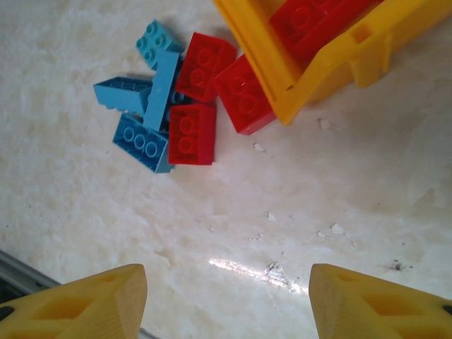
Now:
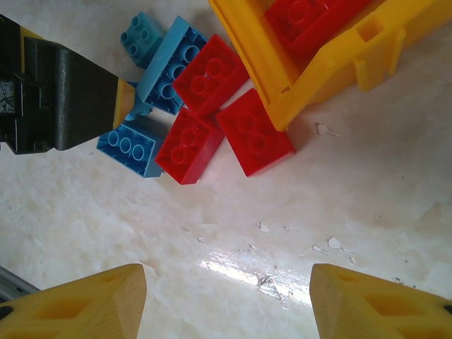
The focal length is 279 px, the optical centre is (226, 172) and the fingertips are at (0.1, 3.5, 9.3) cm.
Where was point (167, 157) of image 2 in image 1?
[175, 146]
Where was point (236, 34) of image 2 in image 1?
[244, 38]
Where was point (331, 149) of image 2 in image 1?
[333, 142]
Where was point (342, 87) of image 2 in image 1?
[340, 85]
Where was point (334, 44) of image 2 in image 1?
[330, 47]
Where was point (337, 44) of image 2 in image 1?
[333, 47]
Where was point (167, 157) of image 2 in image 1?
[175, 147]
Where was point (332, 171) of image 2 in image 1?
[334, 162]
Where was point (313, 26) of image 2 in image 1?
[314, 30]
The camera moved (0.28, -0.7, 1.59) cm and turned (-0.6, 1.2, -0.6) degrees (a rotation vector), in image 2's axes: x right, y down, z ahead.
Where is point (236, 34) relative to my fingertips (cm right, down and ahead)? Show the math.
Match in image 1: (244, 38)
Lens distortion: small
With the camera's turn undone = (244, 38) rotated by (0.6, -1.2, 0.6) degrees = (240, 35)
Parallax in x = 240 − 236 = 4 px, too small to triangulate
Depth by eye ≈ 16.7 cm
Right of the camera ≈ 0.7 cm
Down from the camera ≈ -8.4 cm
Offset = (right, down, depth) − fingertips = (0.7, -8.4, 16.7) − (0.1, 3.5, 9.3) = (0.6, -11.9, 7.4) cm
Between the fingers? no
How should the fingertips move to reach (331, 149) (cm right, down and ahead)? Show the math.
Match in image 1: (333, 142)
Lens distortion: small
With the camera's turn undone = (333, 142) rotated by (0.6, -1.2, 0.6) degrees = (327, 140)
Parallax in y = 140 − 149 = -9 px, too small to triangulate
Depth by eye ≈ 17.5 cm
Right of the camera = (x − centre x) × depth ÷ focal length = (331 − 226) × 17.5 ÷ 279 = 6.6 cm
Down from the camera = (y − centre y) × depth ÷ focal length = (149 − 172) × 17.5 ÷ 279 = -1.4 cm
Offset = (right, down, depth) − fingertips = (6.6, -1.4, 17.5) − (0.1, 3.5, 9.3) = (6.5, -4.9, 8.2) cm
Between the fingers? no
